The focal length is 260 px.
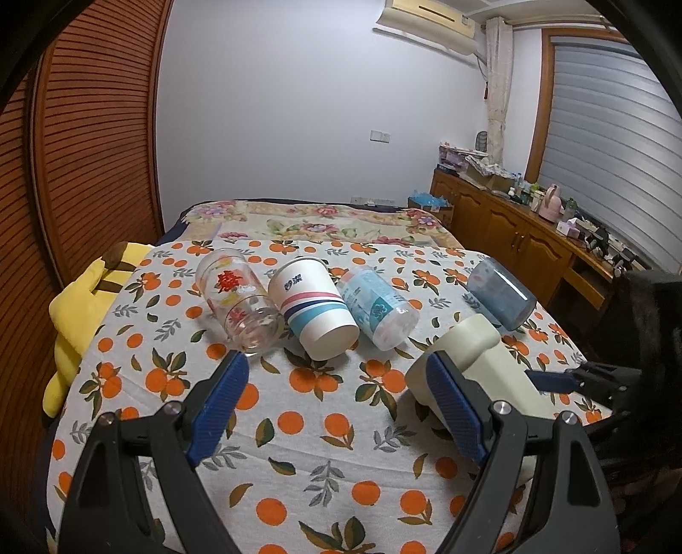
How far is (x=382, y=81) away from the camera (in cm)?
165.3

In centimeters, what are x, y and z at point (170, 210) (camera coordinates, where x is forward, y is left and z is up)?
(191.1, 150.4, 64.8)

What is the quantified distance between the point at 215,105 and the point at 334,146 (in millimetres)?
1051

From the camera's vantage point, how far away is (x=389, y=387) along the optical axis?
22.7 cm

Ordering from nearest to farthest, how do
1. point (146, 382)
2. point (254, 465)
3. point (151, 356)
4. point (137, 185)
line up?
point (254, 465), point (146, 382), point (151, 356), point (137, 185)

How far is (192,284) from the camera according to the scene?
30.7cm

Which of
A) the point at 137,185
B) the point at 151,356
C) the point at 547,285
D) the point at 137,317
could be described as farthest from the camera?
the point at 547,285

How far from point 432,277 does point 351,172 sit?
6.337 ft

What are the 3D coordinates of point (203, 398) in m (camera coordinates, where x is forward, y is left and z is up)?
(0.076, 0.047, -0.040)

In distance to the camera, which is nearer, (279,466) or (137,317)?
(279,466)

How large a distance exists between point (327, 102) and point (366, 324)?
2.07 meters

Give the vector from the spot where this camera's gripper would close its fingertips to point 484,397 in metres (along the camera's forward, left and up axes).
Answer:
(-0.054, -0.052, -0.006)

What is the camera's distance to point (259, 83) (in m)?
1.50

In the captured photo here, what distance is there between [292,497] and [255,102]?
2.21 meters

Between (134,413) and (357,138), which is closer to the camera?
(134,413)

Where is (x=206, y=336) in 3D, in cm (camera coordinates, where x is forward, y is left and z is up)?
(24.3, 13.8, -5.5)

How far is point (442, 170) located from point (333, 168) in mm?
982

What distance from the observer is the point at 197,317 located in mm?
261

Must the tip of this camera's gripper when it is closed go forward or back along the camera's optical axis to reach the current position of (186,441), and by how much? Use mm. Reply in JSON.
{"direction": "back", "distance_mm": 72}

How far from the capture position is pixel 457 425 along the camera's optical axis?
0.08m

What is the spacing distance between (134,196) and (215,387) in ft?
3.67

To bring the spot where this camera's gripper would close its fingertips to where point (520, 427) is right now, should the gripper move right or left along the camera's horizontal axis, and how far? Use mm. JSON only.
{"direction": "right", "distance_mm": 57}

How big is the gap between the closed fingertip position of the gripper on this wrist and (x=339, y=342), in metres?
0.10

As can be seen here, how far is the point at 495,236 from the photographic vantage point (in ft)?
4.99

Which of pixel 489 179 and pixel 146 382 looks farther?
pixel 489 179

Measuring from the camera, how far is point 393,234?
49.23 inches

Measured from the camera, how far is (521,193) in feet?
5.04
